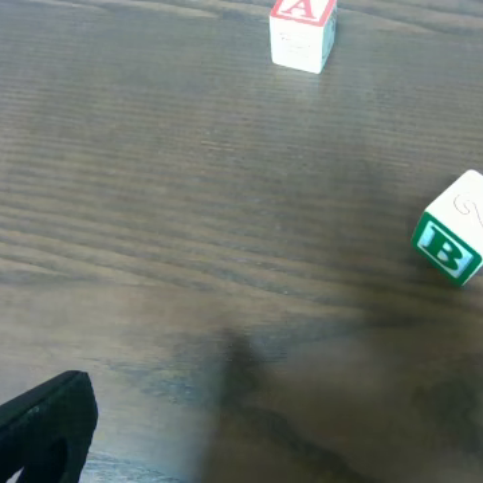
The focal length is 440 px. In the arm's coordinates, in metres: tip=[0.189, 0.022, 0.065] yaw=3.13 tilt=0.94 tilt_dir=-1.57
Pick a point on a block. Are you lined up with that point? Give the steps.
Block: pixel (476, 215)
Spot straight below the gripper: (289, 429)
Error right in the picture ~ 0.073 m
Error up in the picture ~ 0.077 m
Picture right, in the arm's axes = (cos(yaw), sin(yaw)) = (cos(3.13), sin(3.13)) = (-1.000, 0.012)
Picture up, in the arm's axes = (-sin(yaw), cos(yaw)) = (-0.012, -1.000)
Move = error right * picture right + error up * picture up = 0.073 * (-1.000, 0.012) + 0.077 * (-0.012, -1.000) = (-0.074, -0.076) m
Goal = tip + move = (0.189, 0.022) + (-0.074, -0.076) = (0.115, -0.054) m
Length of the move = sqrt((-0.074)**2 + (-0.076)**2) = 0.106 m
Lined up (within 0.02 m)? 0.106 >= 0.02, so no
